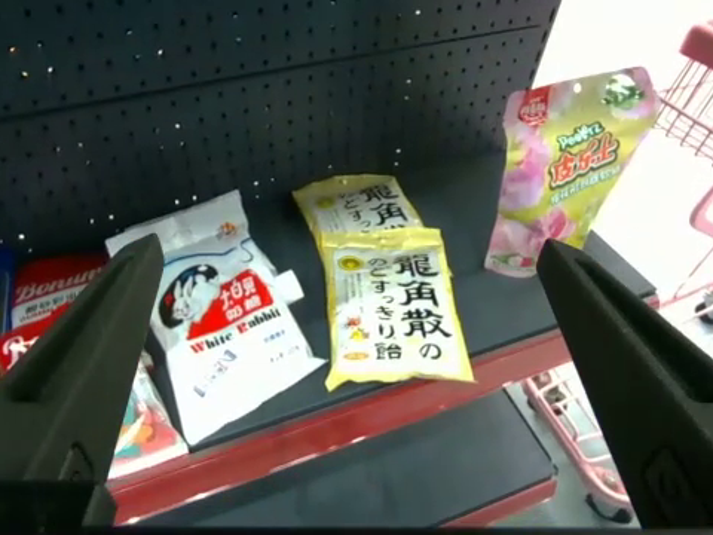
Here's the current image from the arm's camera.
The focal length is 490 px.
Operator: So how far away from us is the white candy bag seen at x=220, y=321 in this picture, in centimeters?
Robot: Somewhere near 43.0cm.
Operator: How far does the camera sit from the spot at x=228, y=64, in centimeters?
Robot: Somewhere near 46.7cm.
